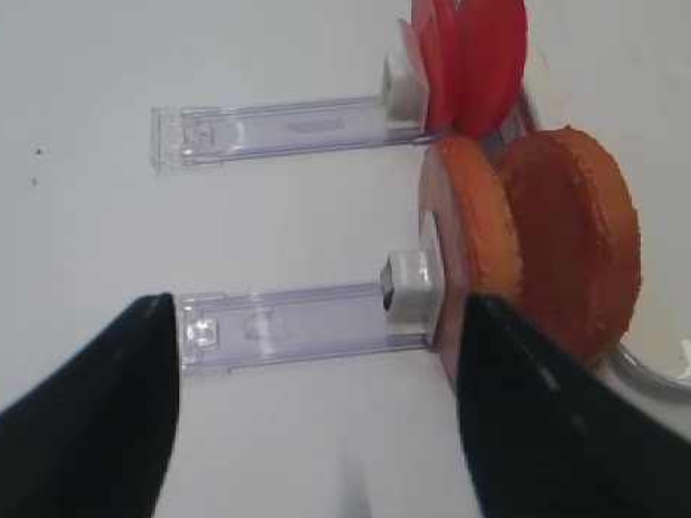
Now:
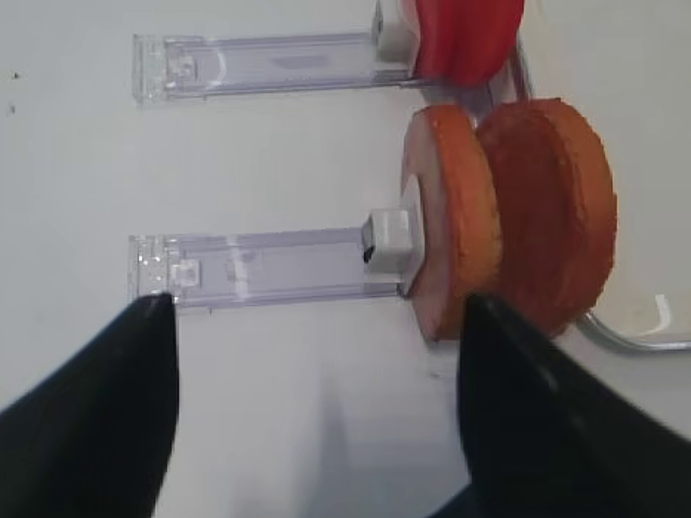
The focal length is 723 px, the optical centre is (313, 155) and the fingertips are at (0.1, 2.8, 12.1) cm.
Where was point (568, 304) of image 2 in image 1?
[599, 326]
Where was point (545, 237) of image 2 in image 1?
[568, 261]
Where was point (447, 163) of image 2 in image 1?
[459, 183]
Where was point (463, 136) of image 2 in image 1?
[474, 158]
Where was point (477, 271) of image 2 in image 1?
[498, 291]
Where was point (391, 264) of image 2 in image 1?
[413, 309]
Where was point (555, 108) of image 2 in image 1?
[565, 133]
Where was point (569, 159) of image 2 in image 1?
[584, 176]
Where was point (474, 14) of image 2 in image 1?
[478, 60]
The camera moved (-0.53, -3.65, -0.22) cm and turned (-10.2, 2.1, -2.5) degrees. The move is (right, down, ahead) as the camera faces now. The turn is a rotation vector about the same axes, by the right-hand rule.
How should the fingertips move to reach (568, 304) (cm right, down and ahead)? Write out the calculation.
Match in image 1: (599, 326)
Lens distortion: small
Without the rotation = (599, 326) rotated by (10.2, -2.1, 2.5) degrees = (557, 204)
Parallax in y = 204 - 304 = -100 px
Pixels from centre = 204 - 155 = 49 px
Depth = (focal length * move down - pixels from centre * move ahead) / parallax = (723 * (-3.65) - 49 * (-0.22)) / (-100) = (-2638.95 - (-10.78)) / (-100) = -2628.17 / (-100) = 26.3 cm
Right of the camera = (x - centre x) * depth / focal length = (568 - 313) * 26.3 / 723 = 9.3 cm
Down from the camera = (y - centre y) * depth / focal length = (304 - 155) * 26.3 / 723 = 5.4 cm
Offset = (right, down, depth) - fingertips = (9.3, 5.4, 26.3) - (0.1, 2.8, 12.1) = (9.2, 2.6, 14.2) cm
Would the fingertips close on that exact spot? no
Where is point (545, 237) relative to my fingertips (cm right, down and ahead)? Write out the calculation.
Match in image 1: (568, 261)
Lens distortion: small
Without the rotation = (568, 261) rotated by (10.2, -2.1, 2.5) degrees = (534, 141)
Parallax in y = 141 - 237 = -96 px
Pixels from centre = 141 - 155 = -14 px
Depth = (focal length * move down - pixels from centre * move ahead) / parallax = (723 * (-3.65) - (-14) * (-0.22)) / (-96) = (-2638.95 - 3.08) / (-96) = -2642.03 / (-96) = 27.5 cm
Right of the camera = (x - centre x) * depth / focal length = (545 - 313) * 27.5 / 723 = 8.8 cm
Down from the camera = (y - centre y) * depth / focal length = (237 - 155) * 27.5 / 723 = 3.1 cm
Offset = (right, down, depth) - fingertips = (8.8, 3.1, 27.5) - (0.1, 2.8, 12.1) = (8.7, 0.3, 15.4) cm
Would the fingertips close on that exact spot? no
